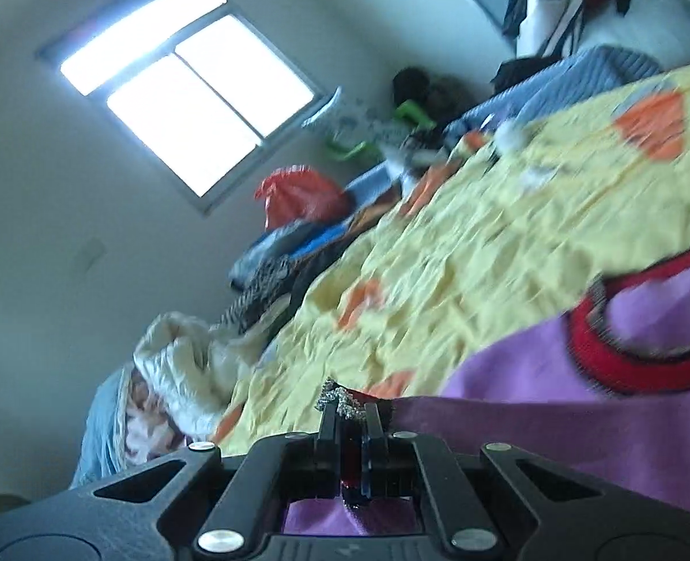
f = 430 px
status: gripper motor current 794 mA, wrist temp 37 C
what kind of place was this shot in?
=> It's an indoor room, looks like a bedroom, with clothes and bedding lying around.
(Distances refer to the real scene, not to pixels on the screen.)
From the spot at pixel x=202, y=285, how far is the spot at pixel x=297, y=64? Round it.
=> About 1.5 meters apart.
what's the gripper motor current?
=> 794 mA
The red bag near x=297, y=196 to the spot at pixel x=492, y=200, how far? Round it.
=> Roughly 1.1 meters in a straight line.
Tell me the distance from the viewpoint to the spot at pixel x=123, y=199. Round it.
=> Somewhere near 2.0 meters.
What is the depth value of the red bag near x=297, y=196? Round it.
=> Roughly 1.5 meters from the viewpoint.
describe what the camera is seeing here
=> A black gripper holds the edge of a purple garment with red trim over a yellow and orange patterned cloth, with piles of fabric, a red bag and a bright window behind.
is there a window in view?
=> Yes, there's a bright window at the upper left.
